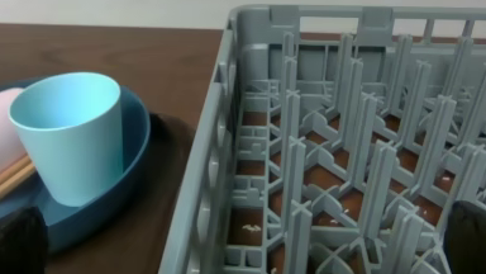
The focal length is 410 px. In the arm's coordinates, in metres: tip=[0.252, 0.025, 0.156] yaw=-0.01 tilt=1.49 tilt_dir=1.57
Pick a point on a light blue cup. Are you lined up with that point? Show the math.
Light blue cup: at (65, 109)
Where the gripper would land if lowered vertically: below the picture
Offset right in the picture ≈ -0.136 m
Offset up in the picture ≈ 0.199 m
Picture right, in the arm's axes = (cos(yaw), sin(yaw)) = (cos(-0.01), sin(-0.01)) = (1.000, -0.010)
Picture up, in the arm's axes = (-sin(yaw), cos(yaw)) = (0.010, 1.000)
Move = offset right × picture right + offset up × picture up = -0.136 × (1.000, -0.010) + 0.199 × (0.010, 1.000) = (-0.134, 0.200) m
Target = tip + move = (0.252, 0.025) + (-0.134, 0.200) = (0.118, 0.225) m
Length of the move = √((-0.134)² + 0.200²) = 0.241 m
Lined up (within 0.02 m)? 0.241 ≥ 0.02, so no
